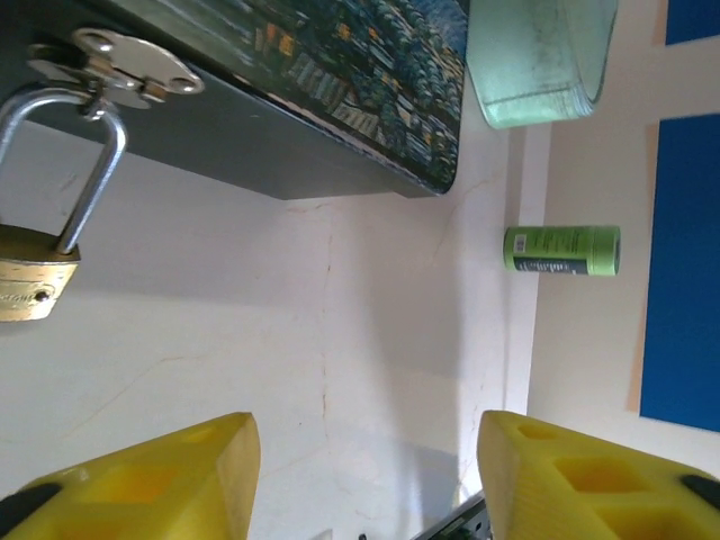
- lens-to-painted box located at (x=339, y=101) distance (centimeters): 11.5
- lens-to-point (x=388, y=379) distance (centimeters): 30.3
- lens-to-point (x=693, y=293) distance (centimeters): 56.9
- lens-to-pale bench located at (x=282, y=339) distance (centimeters): 22.0
- lens-to-metal clasp located at (x=125, y=62) distance (centimeters): 8.0
